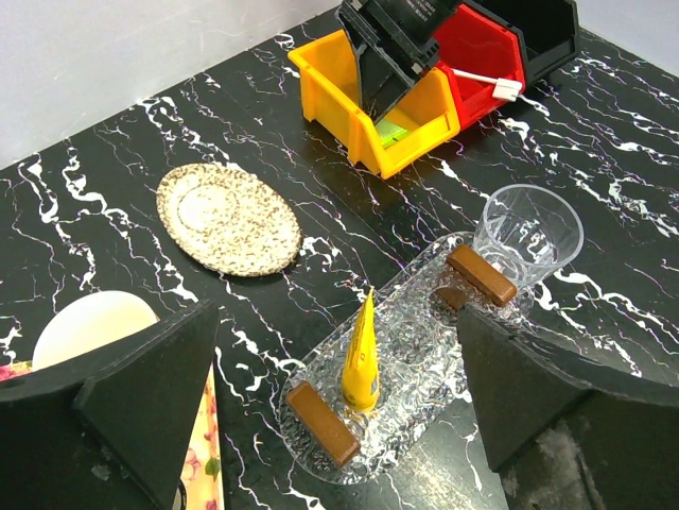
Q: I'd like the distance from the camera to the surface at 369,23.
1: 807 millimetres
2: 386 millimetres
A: 2
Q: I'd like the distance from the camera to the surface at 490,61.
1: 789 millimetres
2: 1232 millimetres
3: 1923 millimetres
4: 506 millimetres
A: 4
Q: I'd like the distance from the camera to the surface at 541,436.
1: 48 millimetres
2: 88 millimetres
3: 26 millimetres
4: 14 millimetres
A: 2
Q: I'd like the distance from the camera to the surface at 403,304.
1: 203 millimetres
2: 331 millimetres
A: 2
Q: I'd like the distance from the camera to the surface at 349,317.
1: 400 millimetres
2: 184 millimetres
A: 1
